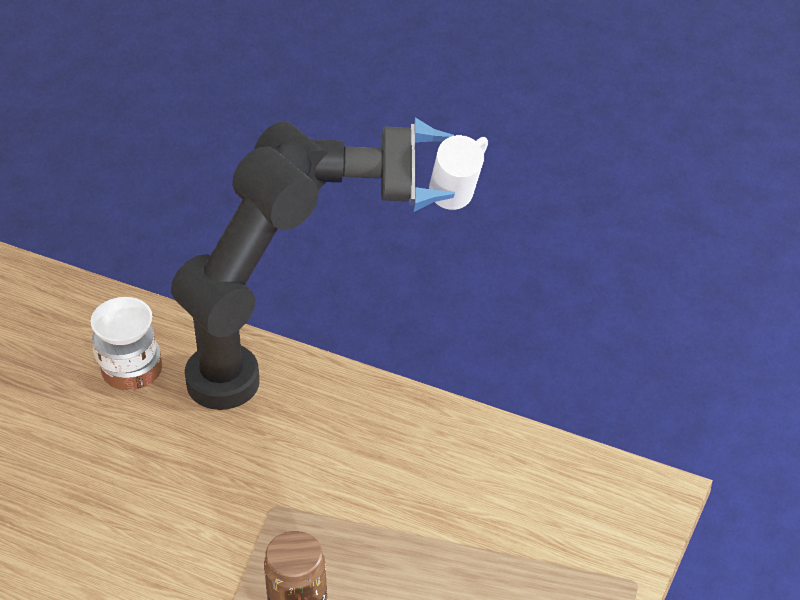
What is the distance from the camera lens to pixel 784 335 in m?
3.637

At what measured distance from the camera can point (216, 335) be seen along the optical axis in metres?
2.291

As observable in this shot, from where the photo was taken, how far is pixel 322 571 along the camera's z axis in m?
2.043

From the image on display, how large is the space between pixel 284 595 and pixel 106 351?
51.1 centimetres

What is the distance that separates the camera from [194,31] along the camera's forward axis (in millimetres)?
4392

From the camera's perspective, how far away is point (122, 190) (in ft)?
13.027

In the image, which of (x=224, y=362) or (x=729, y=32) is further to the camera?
(x=729, y=32)

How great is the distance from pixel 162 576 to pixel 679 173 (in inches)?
83.57

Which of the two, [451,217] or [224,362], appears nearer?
[224,362]

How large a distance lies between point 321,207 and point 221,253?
1.663m

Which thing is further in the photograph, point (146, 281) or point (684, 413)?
point (146, 281)

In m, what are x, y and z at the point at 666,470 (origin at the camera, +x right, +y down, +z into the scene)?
(0.352, 0.225, 2.318)

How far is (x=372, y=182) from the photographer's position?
3.984 m

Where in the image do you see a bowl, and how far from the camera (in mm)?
(121, 320), 2416 mm

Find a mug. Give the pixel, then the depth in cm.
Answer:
(458, 169), 244.1 cm

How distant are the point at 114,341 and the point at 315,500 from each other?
1.148 feet

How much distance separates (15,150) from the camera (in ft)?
13.359

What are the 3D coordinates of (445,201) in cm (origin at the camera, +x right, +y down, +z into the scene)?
(6.5, -14.1, 251.5)

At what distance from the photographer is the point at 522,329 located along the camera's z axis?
3.654 meters
